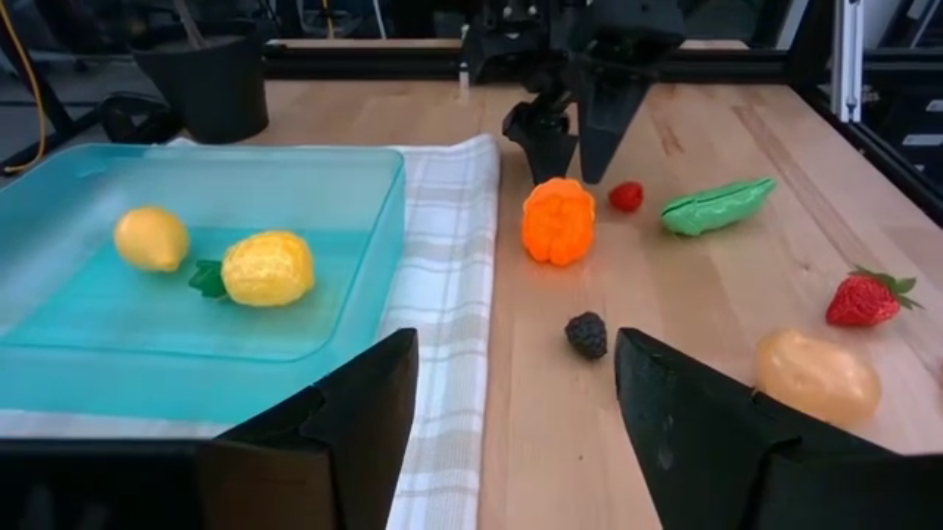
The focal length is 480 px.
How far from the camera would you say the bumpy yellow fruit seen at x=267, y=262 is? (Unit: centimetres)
Approximately 28.1 centimetres.
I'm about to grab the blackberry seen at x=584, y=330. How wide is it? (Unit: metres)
Best guess: 0.022 metres.
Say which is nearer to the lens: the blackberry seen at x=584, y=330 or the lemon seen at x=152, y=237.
The blackberry is the nearer one.
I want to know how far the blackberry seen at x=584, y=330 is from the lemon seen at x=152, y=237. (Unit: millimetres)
Roughly 285 millimetres.
